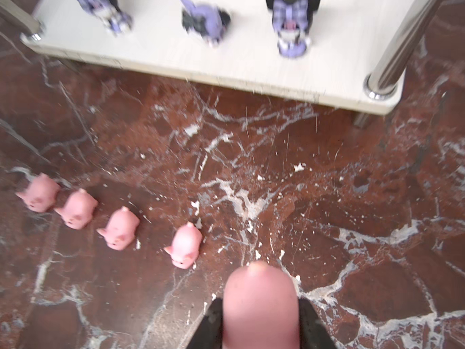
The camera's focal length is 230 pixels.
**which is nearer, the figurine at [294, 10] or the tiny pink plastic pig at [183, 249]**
the figurine

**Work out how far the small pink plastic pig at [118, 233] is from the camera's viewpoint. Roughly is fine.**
roughly 28 centimetres

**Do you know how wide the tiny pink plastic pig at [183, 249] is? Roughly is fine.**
roughly 3 centimetres

